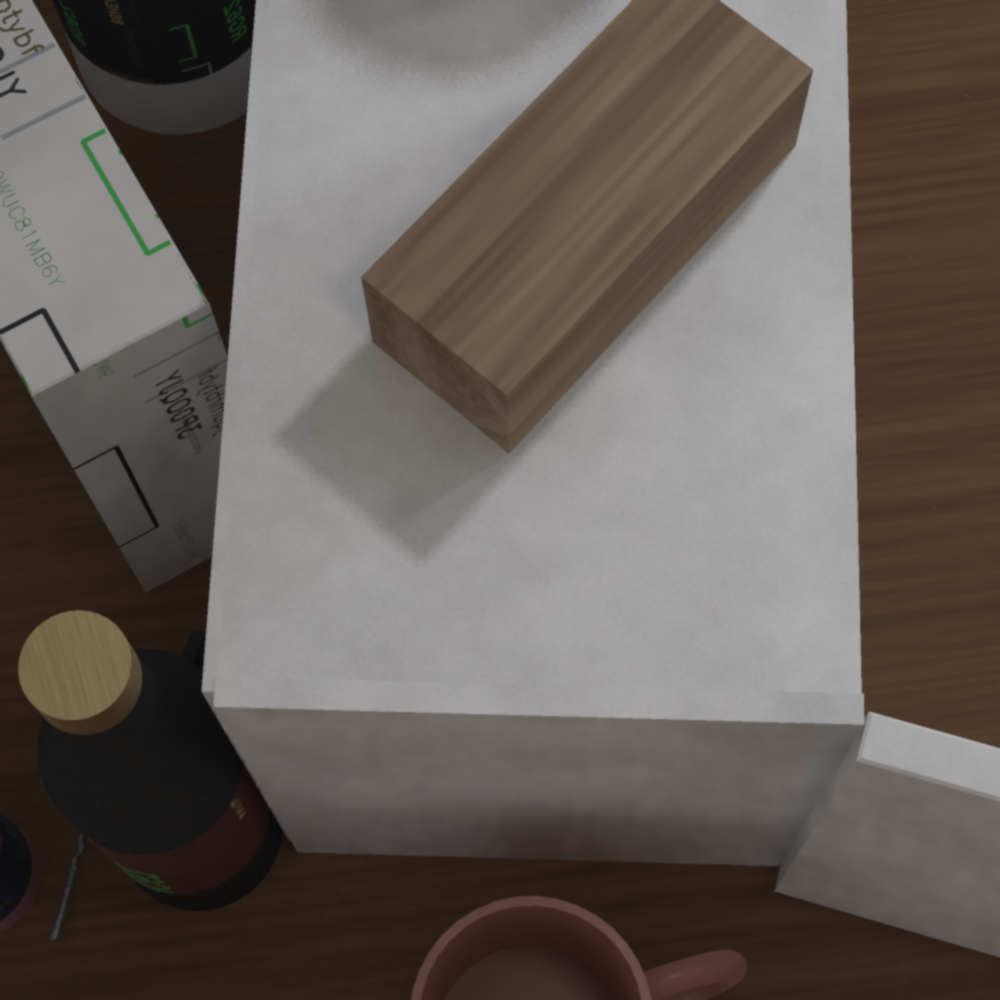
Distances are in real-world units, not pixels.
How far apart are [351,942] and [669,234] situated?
1.034ft

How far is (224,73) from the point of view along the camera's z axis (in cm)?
86.3

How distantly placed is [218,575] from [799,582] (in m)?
0.159

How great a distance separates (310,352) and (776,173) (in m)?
0.145

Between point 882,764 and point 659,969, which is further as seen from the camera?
point 659,969

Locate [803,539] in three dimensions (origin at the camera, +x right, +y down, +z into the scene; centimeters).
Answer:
(8.3, 1.1, 60.4)

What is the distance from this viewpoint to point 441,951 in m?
0.690

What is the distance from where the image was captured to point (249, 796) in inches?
28.06

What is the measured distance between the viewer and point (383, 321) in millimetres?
601

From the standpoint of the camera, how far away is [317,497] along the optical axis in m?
0.610

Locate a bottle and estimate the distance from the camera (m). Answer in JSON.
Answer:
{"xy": [145, 764], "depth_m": 0.633}

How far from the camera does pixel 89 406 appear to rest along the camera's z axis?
669mm

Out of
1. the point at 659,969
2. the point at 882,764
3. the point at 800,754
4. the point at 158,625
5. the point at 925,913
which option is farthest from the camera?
the point at 158,625

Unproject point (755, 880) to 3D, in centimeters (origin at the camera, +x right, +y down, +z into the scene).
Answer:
(9.2, 13.7, 79.2)

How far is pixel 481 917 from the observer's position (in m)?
0.693

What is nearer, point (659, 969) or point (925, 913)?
point (659, 969)

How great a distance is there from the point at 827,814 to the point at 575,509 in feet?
0.414

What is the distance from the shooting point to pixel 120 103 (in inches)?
34.69

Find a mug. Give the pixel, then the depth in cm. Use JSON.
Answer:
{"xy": [558, 959], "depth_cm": 78.0}
